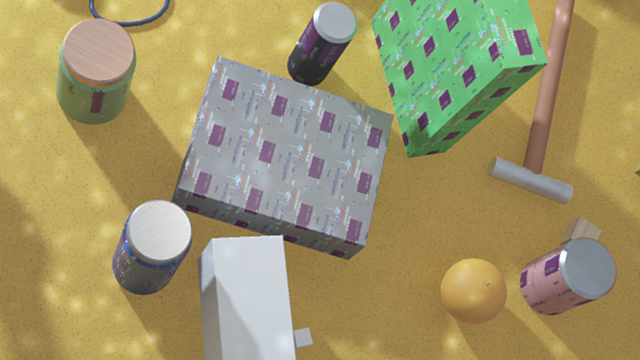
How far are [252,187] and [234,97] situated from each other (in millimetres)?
110

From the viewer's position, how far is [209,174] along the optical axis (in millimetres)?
1107

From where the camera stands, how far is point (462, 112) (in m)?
1.122

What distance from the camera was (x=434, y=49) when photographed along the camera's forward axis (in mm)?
1145

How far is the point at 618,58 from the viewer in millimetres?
1400

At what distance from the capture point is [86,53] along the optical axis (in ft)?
3.452

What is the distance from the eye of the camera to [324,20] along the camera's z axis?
1.132 meters

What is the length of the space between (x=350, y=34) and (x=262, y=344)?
1.193 feet

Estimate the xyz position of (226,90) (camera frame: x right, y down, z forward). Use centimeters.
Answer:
(-10.7, -10.3, 114.4)

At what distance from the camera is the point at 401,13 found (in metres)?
1.212

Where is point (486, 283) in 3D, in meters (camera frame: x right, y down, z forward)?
(0.192, 0.120, 1.151)

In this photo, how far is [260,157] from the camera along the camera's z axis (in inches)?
44.50

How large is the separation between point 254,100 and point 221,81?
0.044m

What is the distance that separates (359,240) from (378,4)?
357 millimetres

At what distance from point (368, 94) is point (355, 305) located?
0.899ft

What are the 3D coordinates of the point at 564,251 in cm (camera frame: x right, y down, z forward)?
(28.4, 8.3, 115.3)

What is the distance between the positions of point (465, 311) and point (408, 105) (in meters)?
0.263

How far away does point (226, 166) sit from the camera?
3.660 feet
